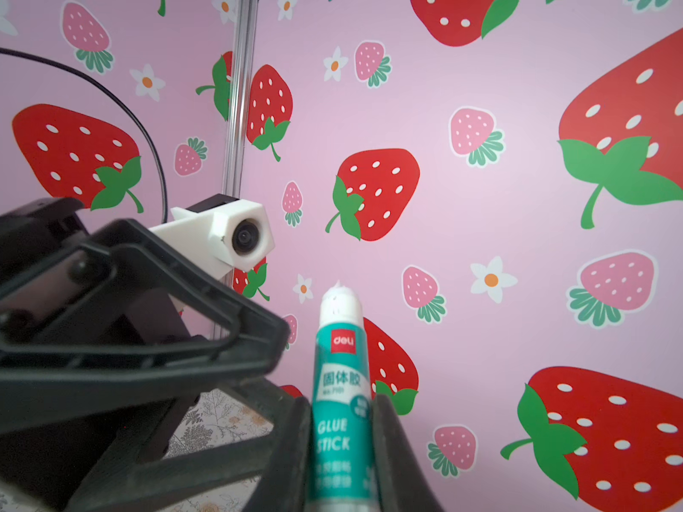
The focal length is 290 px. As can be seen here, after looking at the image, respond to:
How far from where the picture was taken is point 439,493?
49.7 cm

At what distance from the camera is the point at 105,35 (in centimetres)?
52.7

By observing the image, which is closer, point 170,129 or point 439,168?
point 439,168

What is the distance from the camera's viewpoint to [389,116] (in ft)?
1.74

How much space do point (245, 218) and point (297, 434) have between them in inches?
3.68

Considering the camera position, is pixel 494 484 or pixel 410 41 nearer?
pixel 494 484

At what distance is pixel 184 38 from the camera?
0.63 m

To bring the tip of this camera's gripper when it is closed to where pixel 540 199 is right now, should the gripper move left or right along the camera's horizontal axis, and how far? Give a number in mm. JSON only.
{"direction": "right", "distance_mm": 275}

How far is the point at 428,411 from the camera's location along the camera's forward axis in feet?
1.66

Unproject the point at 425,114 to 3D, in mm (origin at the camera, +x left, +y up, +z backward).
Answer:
(-144, 227, -488)

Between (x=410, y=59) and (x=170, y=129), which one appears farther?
(x=170, y=129)

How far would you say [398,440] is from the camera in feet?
0.22

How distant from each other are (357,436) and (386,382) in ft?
1.70

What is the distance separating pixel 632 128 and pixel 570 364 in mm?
281

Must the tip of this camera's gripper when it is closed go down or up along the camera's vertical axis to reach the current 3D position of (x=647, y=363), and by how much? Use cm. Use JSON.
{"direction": "down", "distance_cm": 6.8}

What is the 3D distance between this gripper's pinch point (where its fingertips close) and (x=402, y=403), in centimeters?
49.7

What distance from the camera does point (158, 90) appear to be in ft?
2.01

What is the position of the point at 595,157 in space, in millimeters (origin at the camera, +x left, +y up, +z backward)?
(-319, 116, -361)

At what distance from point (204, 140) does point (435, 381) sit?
0.72 metres

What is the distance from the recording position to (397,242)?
1.736 feet

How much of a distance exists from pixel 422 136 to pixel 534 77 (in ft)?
0.54

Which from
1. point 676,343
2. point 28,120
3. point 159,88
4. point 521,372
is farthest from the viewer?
point 159,88

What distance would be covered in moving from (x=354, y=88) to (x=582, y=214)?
1.427ft

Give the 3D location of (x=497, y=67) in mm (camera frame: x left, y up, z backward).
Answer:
(-231, 261, -422)

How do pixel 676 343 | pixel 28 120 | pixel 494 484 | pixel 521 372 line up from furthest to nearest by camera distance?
pixel 28 120 > pixel 494 484 > pixel 521 372 > pixel 676 343

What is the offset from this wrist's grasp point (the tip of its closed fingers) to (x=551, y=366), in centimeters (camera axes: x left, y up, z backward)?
(-28.7, -9.2, -30.2)

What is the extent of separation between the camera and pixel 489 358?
445 millimetres
